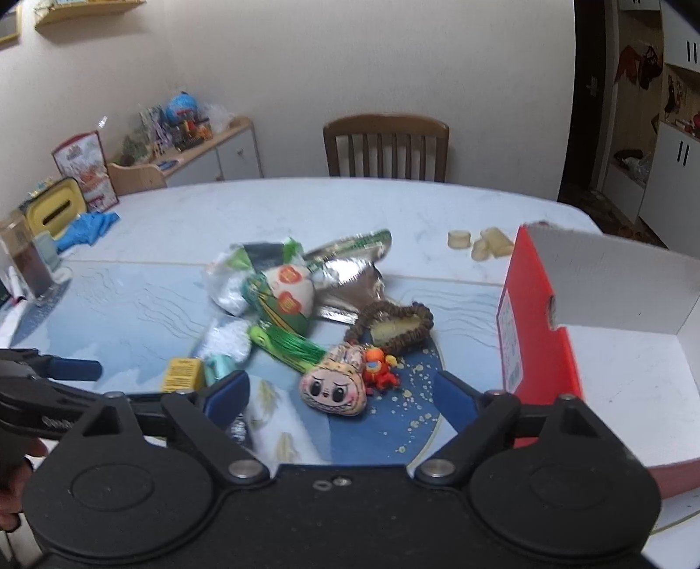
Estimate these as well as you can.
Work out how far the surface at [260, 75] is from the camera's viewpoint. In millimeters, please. 1019
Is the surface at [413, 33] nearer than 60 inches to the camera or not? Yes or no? yes
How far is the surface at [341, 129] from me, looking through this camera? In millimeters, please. 1050
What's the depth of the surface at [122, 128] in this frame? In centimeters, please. 78.6
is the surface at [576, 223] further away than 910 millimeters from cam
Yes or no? no
